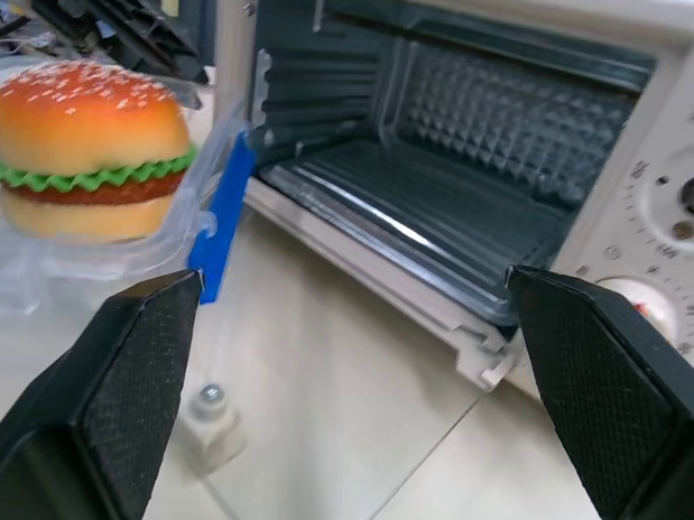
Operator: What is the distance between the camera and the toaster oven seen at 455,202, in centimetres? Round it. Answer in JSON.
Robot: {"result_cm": 37}
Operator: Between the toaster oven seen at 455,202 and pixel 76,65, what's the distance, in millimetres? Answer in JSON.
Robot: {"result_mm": 278}
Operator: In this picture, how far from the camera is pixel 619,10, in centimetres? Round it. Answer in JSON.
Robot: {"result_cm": 17}
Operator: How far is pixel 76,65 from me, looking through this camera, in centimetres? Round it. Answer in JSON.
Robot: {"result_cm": 23}
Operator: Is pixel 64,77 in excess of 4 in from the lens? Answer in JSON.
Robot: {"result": true}
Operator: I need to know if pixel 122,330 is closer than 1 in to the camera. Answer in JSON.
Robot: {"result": false}
